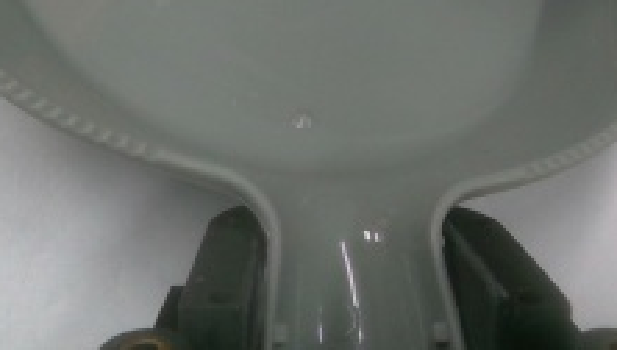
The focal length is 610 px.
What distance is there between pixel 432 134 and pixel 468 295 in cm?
5.7

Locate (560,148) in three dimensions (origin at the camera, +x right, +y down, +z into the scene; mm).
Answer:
(48, -5, 118)

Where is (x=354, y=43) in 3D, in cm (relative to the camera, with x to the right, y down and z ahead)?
(1.1, -3.2, 15.2)

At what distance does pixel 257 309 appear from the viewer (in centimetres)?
8.2

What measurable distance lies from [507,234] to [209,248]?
0.04m

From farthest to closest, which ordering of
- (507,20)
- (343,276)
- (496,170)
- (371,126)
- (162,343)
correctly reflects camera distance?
(507,20)
(371,126)
(496,170)
(343,276)
(162,343)

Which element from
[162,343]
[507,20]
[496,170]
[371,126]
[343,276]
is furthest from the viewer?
[507,20]

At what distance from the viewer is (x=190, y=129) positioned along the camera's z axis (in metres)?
0.12

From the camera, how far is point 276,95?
5.33 inches

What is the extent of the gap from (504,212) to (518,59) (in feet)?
0.13

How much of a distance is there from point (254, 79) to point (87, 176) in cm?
4.7

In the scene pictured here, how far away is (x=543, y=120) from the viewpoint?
0.430ft

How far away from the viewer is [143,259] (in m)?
0.10

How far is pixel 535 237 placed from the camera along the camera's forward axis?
148 millimetres

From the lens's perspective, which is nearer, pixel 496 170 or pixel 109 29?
pixel 496 170

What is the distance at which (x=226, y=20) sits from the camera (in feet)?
0.49

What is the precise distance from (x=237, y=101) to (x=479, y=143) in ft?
0.17

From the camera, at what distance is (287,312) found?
8.6 cm

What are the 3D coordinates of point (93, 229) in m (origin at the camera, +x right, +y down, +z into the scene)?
(-0.038, 0.010, 0.106)

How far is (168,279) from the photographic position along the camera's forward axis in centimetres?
10.0

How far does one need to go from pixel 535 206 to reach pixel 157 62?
9.8 centimetres

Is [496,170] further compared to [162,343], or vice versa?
[496,170]

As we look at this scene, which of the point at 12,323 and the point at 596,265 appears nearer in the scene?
the point at 12,323
